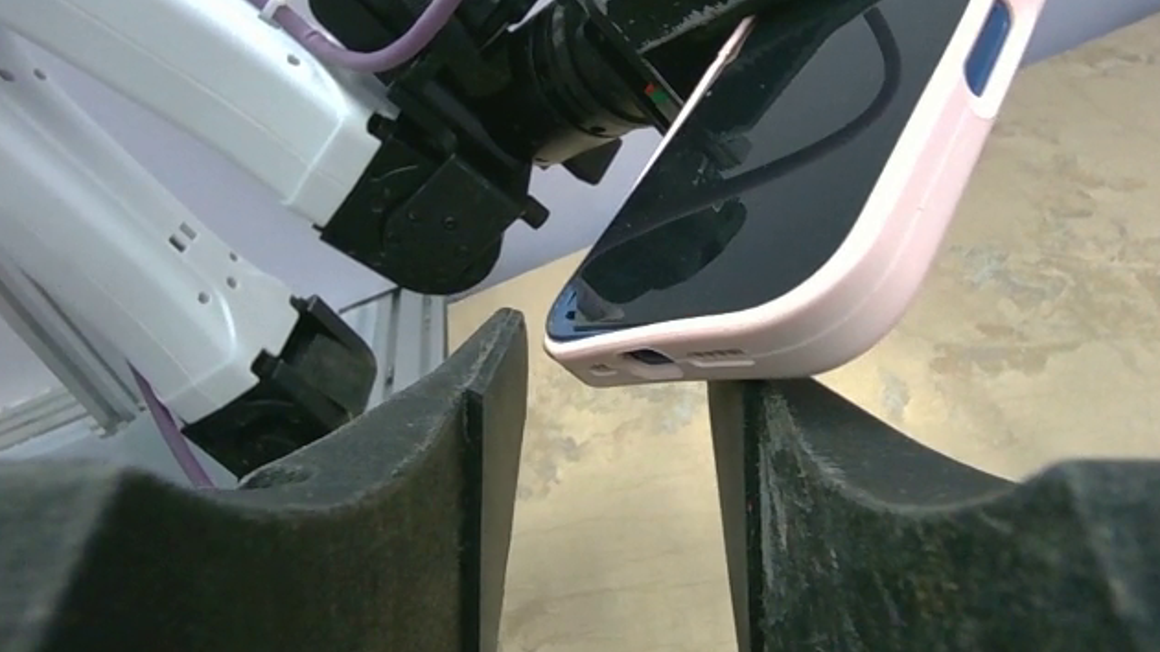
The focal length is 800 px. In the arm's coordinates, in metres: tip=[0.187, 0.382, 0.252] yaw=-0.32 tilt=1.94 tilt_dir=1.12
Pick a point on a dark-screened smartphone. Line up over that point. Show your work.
Dark-screened smartphone: at (805, 139)
Going straight down, the gripper lands at: (615, 323)
Gap right in the image ≈ 0.040 m
Gap up in the image ≈ -0.013 m, ignoring height (the point only appears above the landing spot because of the viewpoint)
Image right, in the arm's axes = (cos(yaw), sin(yaw)) = (cos(-0.32), sin(-0.32)) = (0.949, -0.315)
Image up, in the arm's axes = (-sin(yaw), cos(yaw)) = (0.315, 0.949)
Move = gap right × image right + gap up × image up = 0.040 × (0.949, -0.315) + (-0.013) × (0.315, 0.949) = (0.034, -0.025) m
New position = tip + move = (0.187, 0.382) + (0.034, -0.025) = (0.221, 0.357) m
Distance to move = √(0.034² + (-0.025)²) = 0.042 m
Lined up before moving (within 0.02 m)? 0.042 ≥ 0.02, so no
